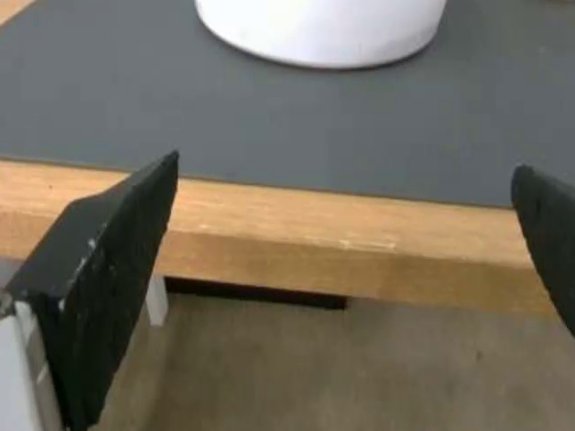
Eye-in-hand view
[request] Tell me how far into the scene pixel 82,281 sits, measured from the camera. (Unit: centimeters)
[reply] 8.2
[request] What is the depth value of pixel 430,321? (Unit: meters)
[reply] 1.169
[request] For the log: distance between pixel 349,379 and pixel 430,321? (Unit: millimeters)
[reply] 272
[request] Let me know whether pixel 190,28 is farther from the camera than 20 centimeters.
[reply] Yes
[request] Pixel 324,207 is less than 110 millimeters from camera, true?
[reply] No
